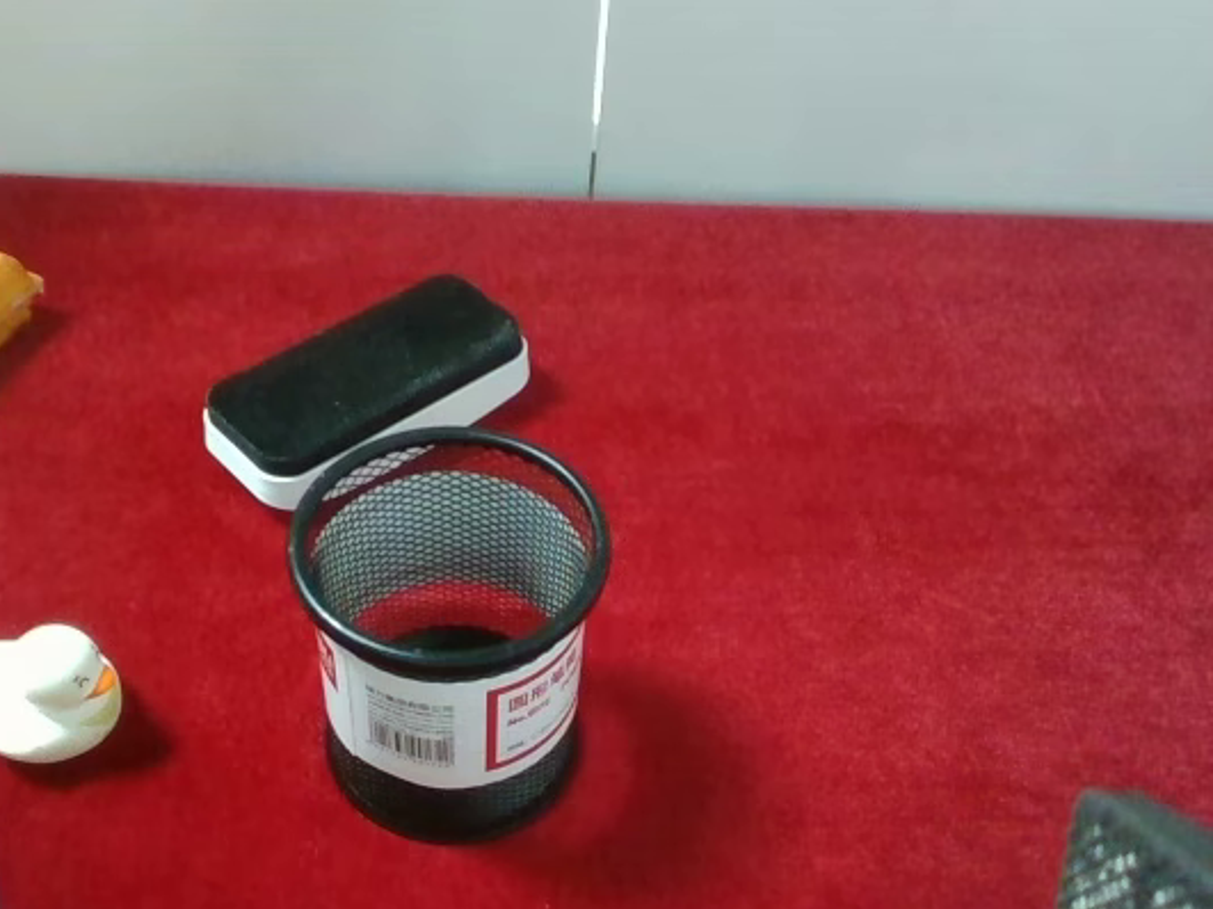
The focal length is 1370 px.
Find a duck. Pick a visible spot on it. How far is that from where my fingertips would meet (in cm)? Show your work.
Where the fingertips would meet: at (532, 907), depth ≈ 12.0 cm
Duck: at (37, 693), depth ≈ 42.3 cm
Ahead = object depth - fingertip depth = 42.3 - 12.0 = 30.3 cm
Right of the fingertips ≈ -14.0 cm
Down from the fingertips ≈ 1.2 cm
Distance = √(ahead² + right² + down²) = √(30.3² + (-14.0)² + 1.2²) = 33.4 cm
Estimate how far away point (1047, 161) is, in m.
0.65
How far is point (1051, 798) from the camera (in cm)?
43.7
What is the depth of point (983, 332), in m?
0.59
